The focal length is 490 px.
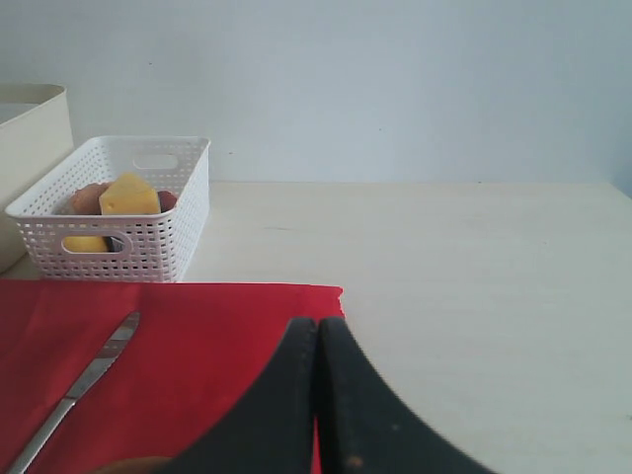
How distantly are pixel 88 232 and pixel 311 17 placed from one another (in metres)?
0.362

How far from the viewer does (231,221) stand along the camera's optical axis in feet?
1.973

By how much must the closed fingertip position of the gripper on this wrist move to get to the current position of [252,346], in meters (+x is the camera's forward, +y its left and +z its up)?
(0.273, 0.051, -0.070)

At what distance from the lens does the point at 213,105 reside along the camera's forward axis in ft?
2.144

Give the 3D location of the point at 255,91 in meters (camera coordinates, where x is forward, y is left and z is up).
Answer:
(0.643, 0.077, 0.167)

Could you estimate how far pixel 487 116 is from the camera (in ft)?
2.150

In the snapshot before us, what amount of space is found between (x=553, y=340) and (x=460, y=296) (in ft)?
0.284

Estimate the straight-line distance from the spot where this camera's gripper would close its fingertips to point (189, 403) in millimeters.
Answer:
262

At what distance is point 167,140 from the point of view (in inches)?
23.87

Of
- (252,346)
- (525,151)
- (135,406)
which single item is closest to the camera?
(135,406)

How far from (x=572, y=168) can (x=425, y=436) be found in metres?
0.723

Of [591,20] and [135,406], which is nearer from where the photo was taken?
[135,406]

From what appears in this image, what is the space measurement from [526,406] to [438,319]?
104mm

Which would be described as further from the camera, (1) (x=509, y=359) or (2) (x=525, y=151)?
(2) (x=525, y=151)

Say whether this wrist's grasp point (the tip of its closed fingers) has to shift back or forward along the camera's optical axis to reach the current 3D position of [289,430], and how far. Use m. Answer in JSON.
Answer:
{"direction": "back", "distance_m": 0.049}

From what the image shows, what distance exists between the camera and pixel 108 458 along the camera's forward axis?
12.11 inches

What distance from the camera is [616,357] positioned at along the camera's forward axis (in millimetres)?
403

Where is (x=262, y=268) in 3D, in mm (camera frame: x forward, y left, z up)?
(511, 55, -53)

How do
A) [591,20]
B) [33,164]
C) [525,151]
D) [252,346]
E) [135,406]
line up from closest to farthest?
[135,406], [252,346], [33,164], [591,20], [525,151]

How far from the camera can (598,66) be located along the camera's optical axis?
619 mm

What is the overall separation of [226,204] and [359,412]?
0.581m

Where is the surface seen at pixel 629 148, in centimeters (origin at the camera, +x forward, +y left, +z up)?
(67.7, -43.4, 9.5)

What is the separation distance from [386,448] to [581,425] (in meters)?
0.351

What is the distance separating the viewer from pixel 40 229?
0.424 metres

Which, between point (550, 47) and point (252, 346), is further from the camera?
point (550, 47)

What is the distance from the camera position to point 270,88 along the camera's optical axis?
64.0 cm

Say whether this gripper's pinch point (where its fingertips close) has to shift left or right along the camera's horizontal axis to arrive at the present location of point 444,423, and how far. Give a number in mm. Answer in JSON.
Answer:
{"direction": "right", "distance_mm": 91}
